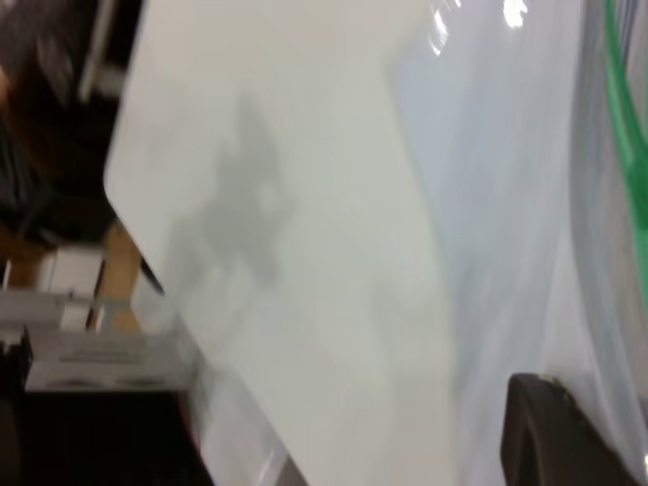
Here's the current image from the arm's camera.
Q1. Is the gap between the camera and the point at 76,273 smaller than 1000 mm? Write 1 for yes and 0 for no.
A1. 0

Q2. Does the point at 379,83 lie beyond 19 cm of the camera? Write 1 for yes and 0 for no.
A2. 1

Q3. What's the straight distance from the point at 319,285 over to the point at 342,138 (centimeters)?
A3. 10.5 cm.

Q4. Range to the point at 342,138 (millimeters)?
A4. 433 mm.

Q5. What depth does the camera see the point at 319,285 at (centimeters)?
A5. 43.8 cm.

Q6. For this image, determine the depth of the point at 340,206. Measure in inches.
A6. 16.8 in.

